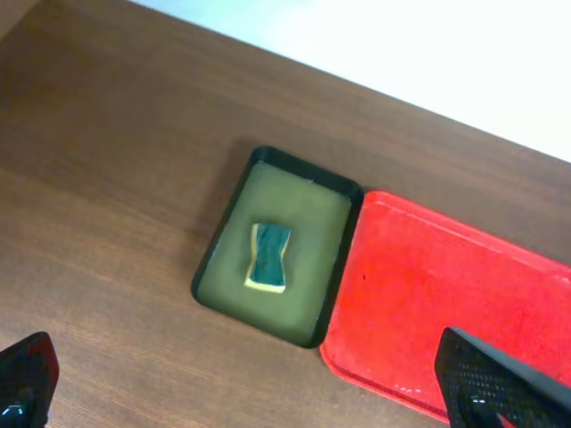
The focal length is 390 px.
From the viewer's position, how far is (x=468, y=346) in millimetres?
87

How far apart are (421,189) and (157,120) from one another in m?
0.466

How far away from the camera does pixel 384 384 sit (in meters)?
0.533

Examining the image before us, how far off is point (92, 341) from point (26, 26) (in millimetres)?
574

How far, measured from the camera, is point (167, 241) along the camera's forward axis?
0.543 meters

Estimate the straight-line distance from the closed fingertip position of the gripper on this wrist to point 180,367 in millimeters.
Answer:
435

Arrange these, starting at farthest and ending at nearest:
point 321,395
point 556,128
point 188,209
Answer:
point 556,128, point 188,209, point 321,395

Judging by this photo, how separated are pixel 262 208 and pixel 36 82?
43.2 centimetres

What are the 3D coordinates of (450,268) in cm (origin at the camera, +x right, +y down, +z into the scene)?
(25.9, 8.6, 63.6)

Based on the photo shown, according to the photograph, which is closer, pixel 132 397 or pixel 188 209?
pixel 132 397

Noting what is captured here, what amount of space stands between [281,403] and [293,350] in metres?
0.068

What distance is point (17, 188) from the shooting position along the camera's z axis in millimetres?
521

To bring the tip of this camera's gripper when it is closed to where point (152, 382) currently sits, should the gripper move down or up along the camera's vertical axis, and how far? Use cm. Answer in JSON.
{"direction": "down", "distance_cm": 17.5}

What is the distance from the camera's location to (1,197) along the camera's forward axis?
1.674 ft

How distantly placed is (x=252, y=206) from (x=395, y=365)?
0.304 meters

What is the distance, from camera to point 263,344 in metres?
0.517

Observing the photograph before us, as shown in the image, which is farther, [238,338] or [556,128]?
[556,128]

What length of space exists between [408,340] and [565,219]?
0.411 meters

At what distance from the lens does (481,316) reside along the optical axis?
612 mm

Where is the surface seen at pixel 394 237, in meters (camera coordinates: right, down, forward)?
(0.172, 0.037, 0.635)

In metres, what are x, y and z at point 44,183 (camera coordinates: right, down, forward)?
(-0.353, -0.045, 0.534)

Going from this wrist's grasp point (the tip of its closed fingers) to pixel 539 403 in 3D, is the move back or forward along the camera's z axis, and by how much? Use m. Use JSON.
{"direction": "back", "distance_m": 0.028}

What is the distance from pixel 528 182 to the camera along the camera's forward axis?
760 mm

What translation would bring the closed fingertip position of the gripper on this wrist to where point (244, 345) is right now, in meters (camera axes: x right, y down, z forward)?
(-0.046, 0.141, 0.415)

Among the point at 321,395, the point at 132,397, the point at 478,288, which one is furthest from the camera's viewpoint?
the point at 478,288

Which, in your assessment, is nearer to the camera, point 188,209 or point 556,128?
point 188,209

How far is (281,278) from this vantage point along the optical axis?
1.742 ft
